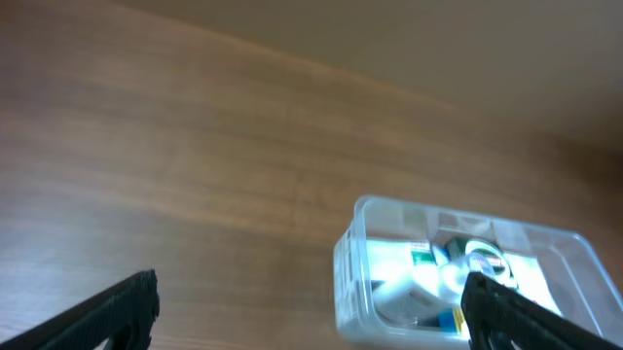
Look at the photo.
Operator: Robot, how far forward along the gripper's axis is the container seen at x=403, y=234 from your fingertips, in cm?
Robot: The container is 23.8 centimetres ahead.
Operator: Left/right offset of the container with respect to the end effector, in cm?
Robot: About 10.8 centimetres to the right.
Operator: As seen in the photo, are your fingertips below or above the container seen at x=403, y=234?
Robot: The fingertips appear below the container seen at x=403, y=234 in the photo.
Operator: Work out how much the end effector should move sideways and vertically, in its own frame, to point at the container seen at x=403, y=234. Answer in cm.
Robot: Shift 10.8 centimetres to the right and 15.7 centimetres down.
